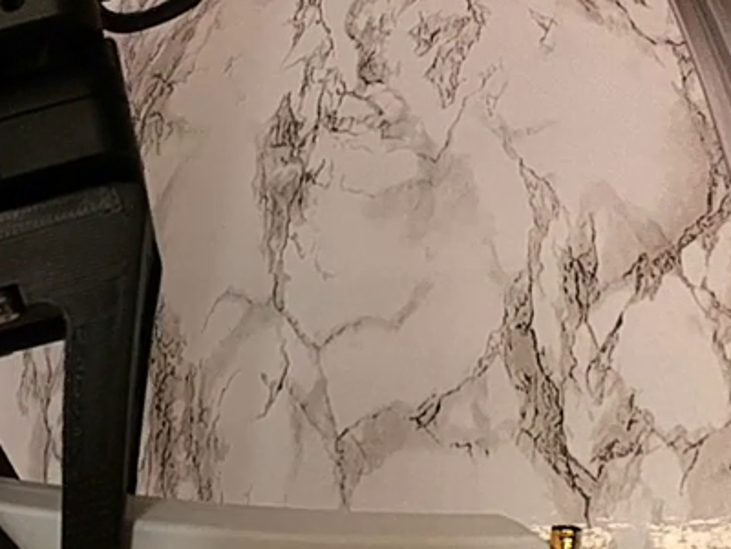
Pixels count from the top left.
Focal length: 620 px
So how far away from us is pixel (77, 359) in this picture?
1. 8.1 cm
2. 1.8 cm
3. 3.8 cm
1.
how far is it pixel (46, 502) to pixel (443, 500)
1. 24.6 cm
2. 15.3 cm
2.
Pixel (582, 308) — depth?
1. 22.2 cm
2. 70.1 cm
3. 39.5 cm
1.
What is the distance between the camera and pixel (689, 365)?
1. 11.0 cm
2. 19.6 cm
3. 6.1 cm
2.
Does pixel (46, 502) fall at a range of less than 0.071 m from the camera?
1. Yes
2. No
2.
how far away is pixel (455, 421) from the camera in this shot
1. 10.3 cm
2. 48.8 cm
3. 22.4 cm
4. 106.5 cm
3.
